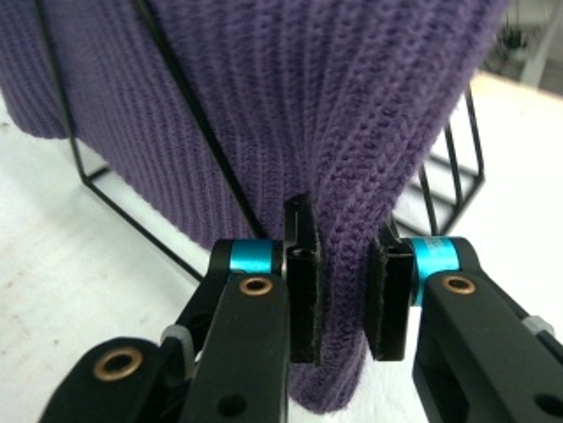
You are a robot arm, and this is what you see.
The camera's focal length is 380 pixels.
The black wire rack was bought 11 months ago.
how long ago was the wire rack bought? 11 months ago
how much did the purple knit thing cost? Can't tell from the photo.
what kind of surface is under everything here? It's a white, slightly marked flat surface, probably a tabletop.
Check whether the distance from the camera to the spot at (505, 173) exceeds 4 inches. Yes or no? yes
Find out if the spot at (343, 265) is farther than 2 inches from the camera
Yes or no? yes
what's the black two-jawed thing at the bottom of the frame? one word Gripper
